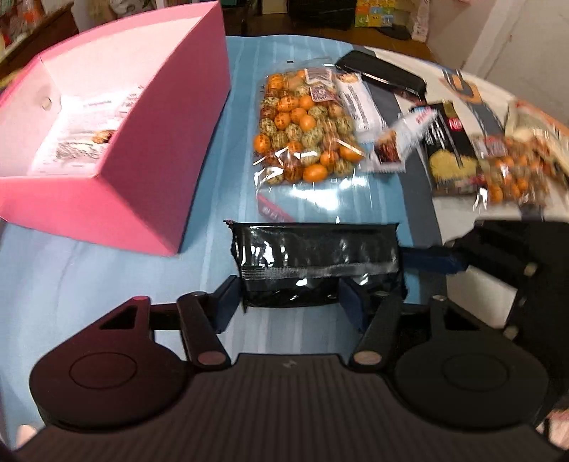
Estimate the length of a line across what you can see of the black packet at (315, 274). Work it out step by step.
Physical span ≈ 5.1 cm
Edge pixels: (315, 305), (316, 223)
Span in the image = √((316 - 315)² + (305 - 223)²) = 82 px
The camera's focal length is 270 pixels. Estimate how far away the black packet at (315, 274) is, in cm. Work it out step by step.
Distance = focal length · physical span / span in the image = 270 · 5.1 / 82 = 16.8 cm
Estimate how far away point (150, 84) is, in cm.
11.5
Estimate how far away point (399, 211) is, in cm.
21.8
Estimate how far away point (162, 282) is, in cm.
18.4
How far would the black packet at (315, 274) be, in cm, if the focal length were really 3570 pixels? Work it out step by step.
Distance = focal length · physical span / span in the image = 3570 · 5.1 / 82 = 222.0 cm
